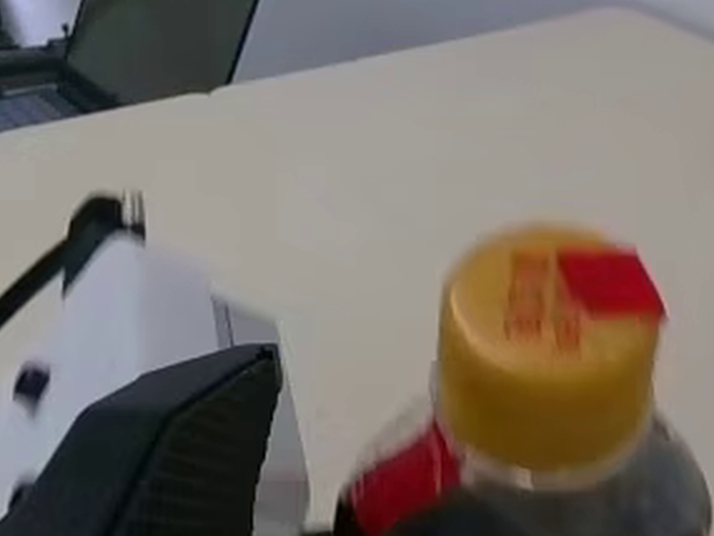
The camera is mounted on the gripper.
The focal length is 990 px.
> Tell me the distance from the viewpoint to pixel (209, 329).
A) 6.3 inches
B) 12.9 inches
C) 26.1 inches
A)
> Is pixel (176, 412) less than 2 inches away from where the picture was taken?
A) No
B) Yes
A)
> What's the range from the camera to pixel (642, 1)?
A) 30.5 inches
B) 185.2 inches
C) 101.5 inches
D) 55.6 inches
A)
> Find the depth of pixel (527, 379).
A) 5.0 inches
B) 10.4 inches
A)
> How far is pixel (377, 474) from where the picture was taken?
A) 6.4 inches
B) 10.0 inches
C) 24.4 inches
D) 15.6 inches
A)
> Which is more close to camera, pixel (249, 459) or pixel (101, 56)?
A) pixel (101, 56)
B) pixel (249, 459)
B)
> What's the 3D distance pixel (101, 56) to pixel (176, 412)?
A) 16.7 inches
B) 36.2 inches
B)
